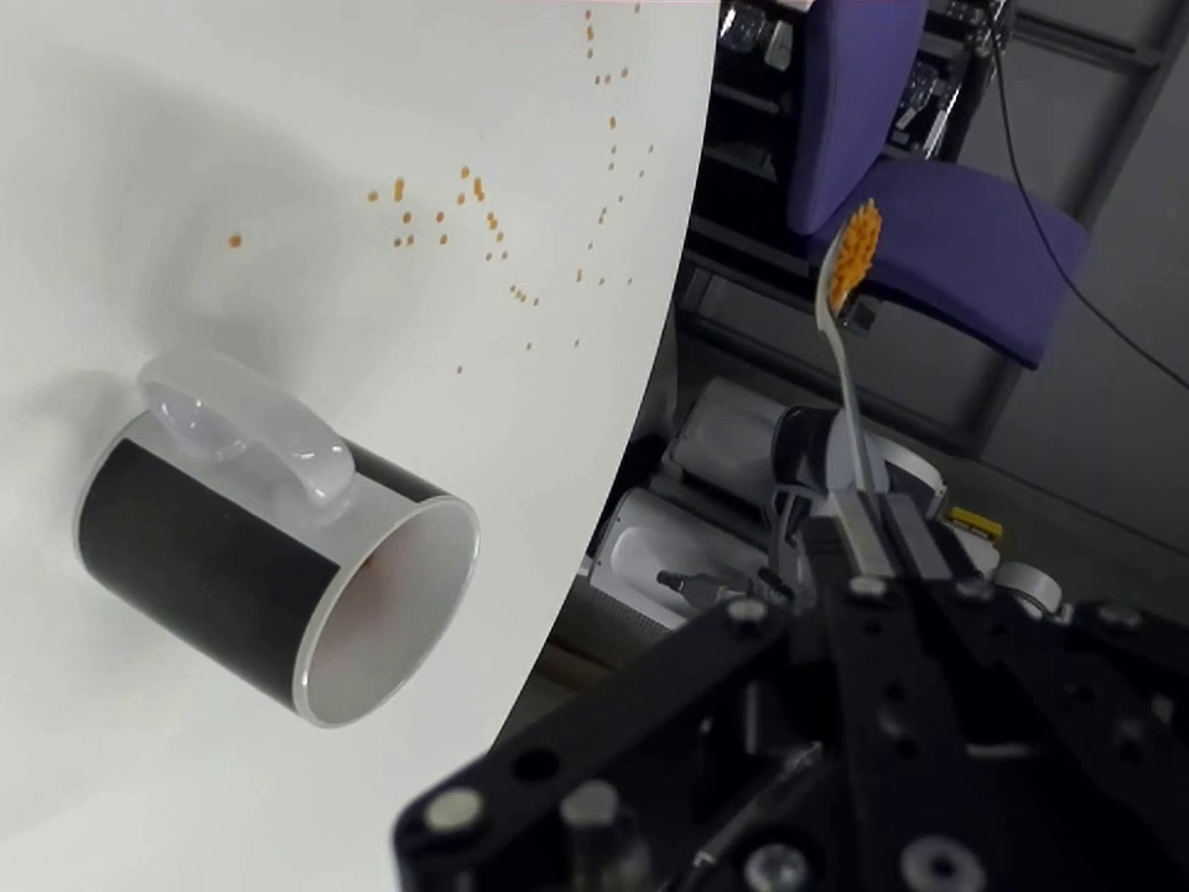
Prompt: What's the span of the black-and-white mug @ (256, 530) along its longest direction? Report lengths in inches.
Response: I'd say 5.1 inches.

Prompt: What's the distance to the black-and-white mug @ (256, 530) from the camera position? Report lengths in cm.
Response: The black-and-white mug @ (256, 530) sits about 26.2 centimetres away.

